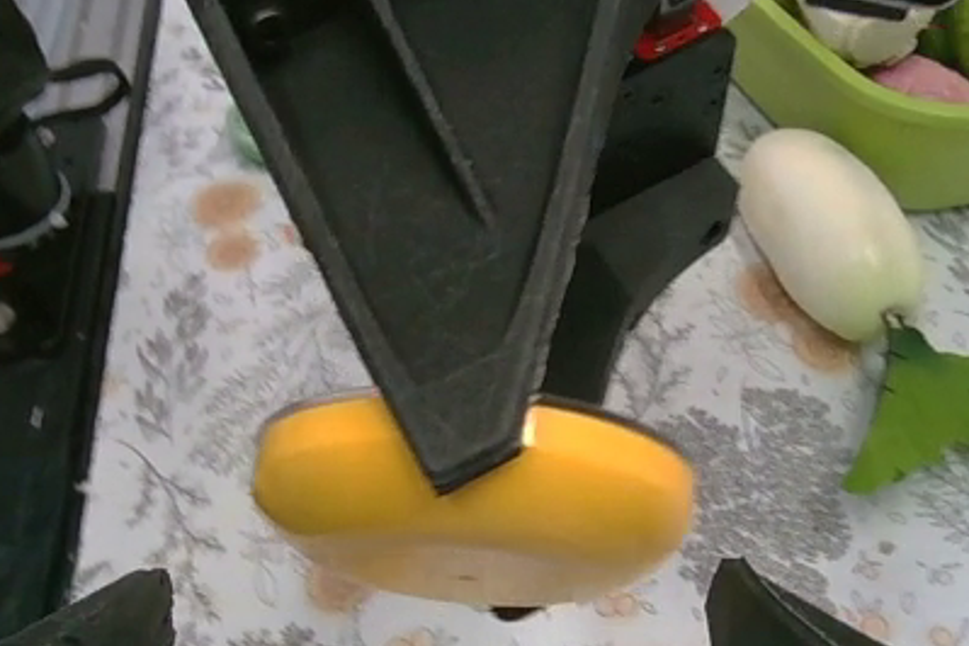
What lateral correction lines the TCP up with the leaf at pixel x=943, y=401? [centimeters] That's 19.9 cm right.
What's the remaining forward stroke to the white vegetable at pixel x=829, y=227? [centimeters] It's 27.2 cm.
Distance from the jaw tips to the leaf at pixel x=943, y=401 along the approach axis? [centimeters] About 18.5 cm, forward only.
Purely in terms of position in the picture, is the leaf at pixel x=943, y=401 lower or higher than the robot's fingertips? In the picture, the leaf at pixel x=943, y=401 appears higher than the robot's fingertips.
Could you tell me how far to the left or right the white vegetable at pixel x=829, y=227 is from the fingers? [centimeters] From here, 16.8 cm right.
